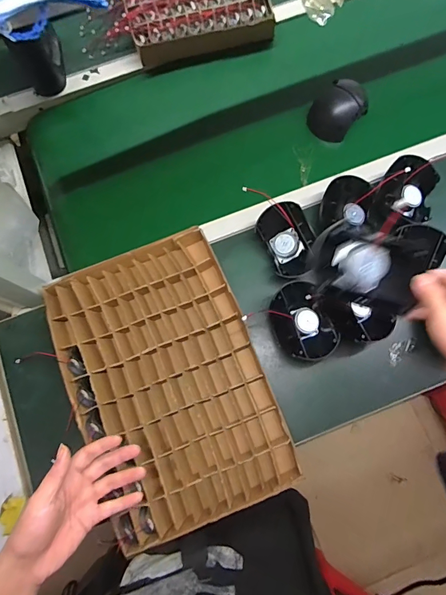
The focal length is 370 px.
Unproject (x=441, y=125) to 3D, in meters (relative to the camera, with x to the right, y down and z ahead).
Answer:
(0.662, -0.521, 1.119)

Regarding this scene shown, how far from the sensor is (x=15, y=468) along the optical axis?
64.4cm

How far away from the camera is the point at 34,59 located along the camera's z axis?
2.536 feet

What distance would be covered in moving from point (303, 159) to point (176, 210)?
32.0 cm

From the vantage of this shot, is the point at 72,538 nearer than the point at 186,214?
Yes

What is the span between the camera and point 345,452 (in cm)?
128.8

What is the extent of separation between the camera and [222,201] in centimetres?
89.8

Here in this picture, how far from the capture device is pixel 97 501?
1.361 feet

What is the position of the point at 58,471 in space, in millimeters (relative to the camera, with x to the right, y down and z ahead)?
(-166, 175, 371)

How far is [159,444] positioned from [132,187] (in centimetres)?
55.0

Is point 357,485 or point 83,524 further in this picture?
point 357,485

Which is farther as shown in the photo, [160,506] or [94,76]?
[94,76]

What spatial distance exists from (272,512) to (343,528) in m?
0.884

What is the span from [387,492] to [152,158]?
4.082ft

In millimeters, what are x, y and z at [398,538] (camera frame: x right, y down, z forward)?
(556, 765, 1171)

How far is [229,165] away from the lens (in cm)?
85.0

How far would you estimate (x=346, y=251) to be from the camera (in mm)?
447

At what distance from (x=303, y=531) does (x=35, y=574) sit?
1.198 feet

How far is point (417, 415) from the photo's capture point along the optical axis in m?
1.202

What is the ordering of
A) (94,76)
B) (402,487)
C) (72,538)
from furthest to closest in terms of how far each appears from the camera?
1. (402,487)
2. (94,76)
3. (72,538)

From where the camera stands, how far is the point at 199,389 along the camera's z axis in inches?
25.56

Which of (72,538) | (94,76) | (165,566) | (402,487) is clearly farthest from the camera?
(402,487)

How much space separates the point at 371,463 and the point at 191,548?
993 millimetres
